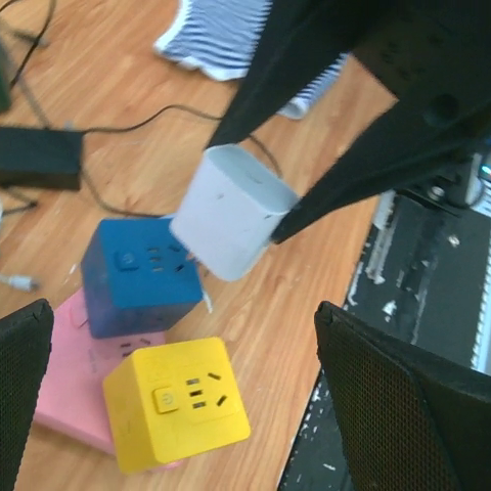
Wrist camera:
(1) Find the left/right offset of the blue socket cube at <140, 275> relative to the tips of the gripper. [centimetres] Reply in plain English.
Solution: The side-to-side move that centers the gripper on the blue socket cube at <140, 275> is 2.5 cm to the left.
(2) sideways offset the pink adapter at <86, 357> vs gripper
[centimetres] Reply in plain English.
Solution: To be in line with the pink adapter at <86, 357>, the fingertips should slide 6.3 cm to the left.
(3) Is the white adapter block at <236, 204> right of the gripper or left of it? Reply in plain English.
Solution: The white adapter block at <236, 204> is positioned to the gripper's right.
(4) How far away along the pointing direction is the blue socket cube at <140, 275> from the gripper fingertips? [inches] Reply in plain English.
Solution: The forward offset of the blue socket cube at <140, 275> from the gripper's fingertips along the gripper's pointing direction is 2.9 in.
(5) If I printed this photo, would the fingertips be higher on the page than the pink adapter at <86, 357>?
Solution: Yes.
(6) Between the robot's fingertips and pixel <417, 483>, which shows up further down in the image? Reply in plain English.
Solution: In the image, pixel <417, 483> appears further down.
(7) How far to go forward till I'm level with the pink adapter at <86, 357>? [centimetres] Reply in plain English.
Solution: The pink adapter at <86, 357> lies ahead of the gripper tips, along the gripper axis, by 4.8 cm.
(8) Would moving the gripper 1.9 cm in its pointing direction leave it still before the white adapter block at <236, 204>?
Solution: Yes
